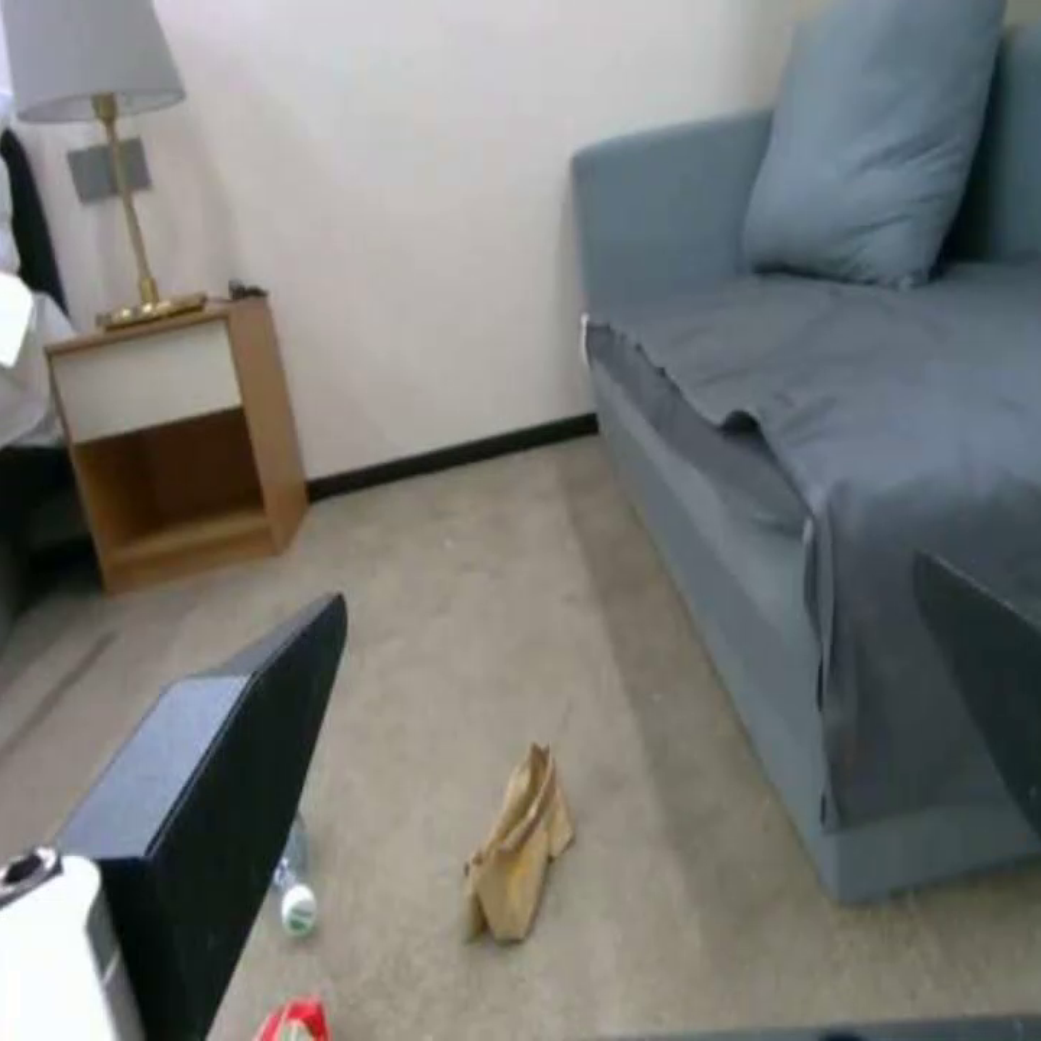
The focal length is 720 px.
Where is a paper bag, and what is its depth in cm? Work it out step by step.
Position in the image: (519, 853)
Edges: (489, 834), (552, 862)
Size in the image = sqrt((552 - 489)^2 + (862 - 834)^2) = 69 px
Real size ≈ 7.0 cm
Depth = focal length * real size / size in the image = 720 * 7.0 / 69 = 73.0 cm
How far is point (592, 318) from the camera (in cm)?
152.5
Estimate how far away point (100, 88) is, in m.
1.422
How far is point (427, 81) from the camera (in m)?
1.796
